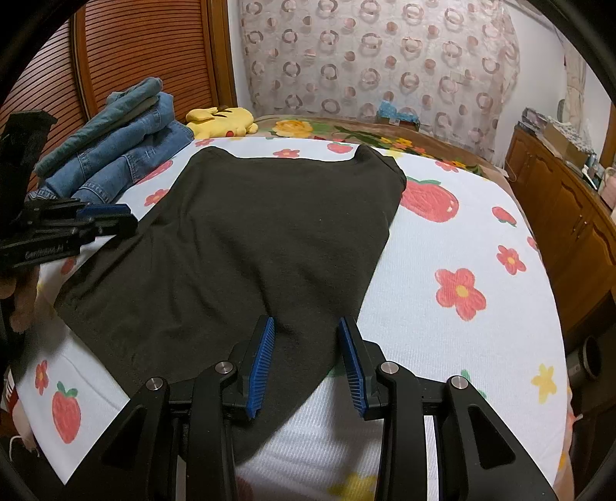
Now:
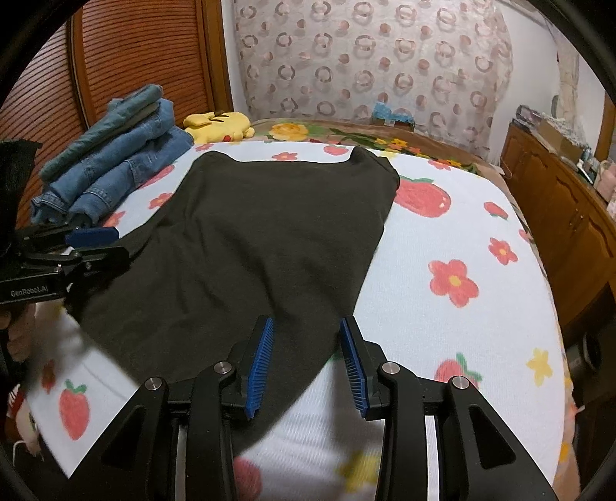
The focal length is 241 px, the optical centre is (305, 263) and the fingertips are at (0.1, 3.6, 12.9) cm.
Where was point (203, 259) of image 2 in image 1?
[197, 260]
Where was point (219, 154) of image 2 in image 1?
[218, 150]
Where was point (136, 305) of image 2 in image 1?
[133, 304]
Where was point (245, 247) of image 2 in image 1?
[240, 250]
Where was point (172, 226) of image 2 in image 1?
[166, 225]
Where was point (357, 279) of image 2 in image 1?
[358, 281]
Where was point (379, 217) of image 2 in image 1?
[384, 220]
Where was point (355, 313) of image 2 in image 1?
[358, 320]
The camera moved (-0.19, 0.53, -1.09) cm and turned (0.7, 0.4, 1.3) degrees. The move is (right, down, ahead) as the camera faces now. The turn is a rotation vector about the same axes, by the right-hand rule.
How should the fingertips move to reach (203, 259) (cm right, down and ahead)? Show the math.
Match in image 1: (197, 260)
Lens distortion: small
Without the rotation = (197, 260) rotated by (-0.7, -0.4, -1.3) degrees = (195, 265)
Parallax in x = 195 - 203 = -8 px, too small to triangulate
Depth by eye ≈ 16.8 cm
Right of the camera ≈ -7.6 cm
Down from the camera ≈ -0.3 cm
Offset = (right, down, depth) - fingertips = (-7.6, -0.3, 16.8) - (0.1, 3.6, 12.9) = (-7.7, -3.9, 3.9) cm
Between the fingers? no
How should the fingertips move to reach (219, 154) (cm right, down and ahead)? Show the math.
Match in image 1: (218, 150)
Lens distortion: too large to triangulate
Depth by eye ≈ 27.2 cm
Right of the camera ≈ -11.1 cm
Down from the camera ≈ -14.0 cm
Offset = (right, down, depth) - fingertips = (-11.1, -14.0, 27.2) - (0.1, 3.6, 12.9) = (-11.2, -17.6, 14.3) cm
Between the fingers? no
